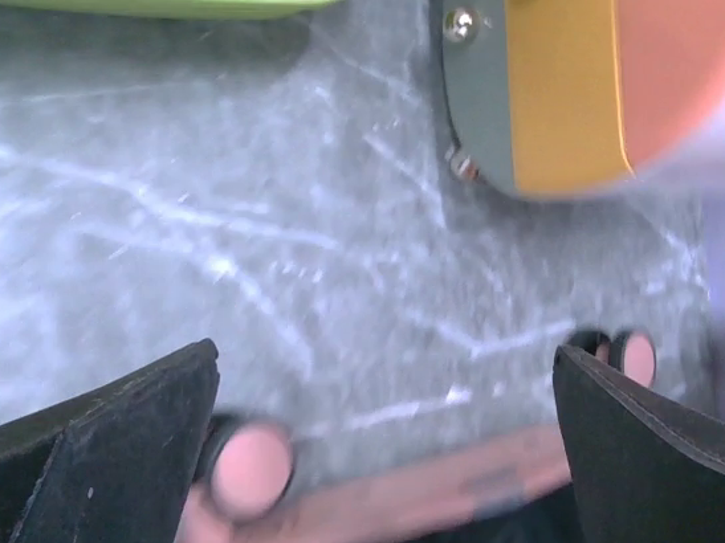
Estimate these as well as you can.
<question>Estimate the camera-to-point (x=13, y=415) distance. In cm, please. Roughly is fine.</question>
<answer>32</answer>
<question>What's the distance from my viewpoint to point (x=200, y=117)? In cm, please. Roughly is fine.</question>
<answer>36</answer>
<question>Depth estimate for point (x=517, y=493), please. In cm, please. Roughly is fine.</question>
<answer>30</answer>
